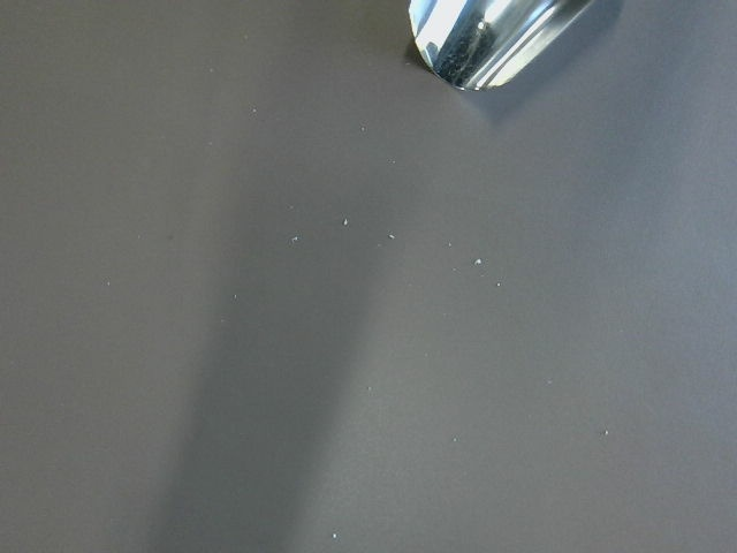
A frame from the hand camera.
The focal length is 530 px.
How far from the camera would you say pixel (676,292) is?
30.0 cm

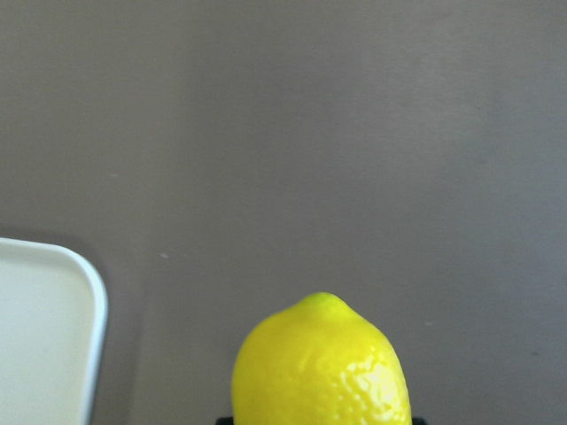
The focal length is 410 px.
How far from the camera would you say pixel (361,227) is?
21.6 cm

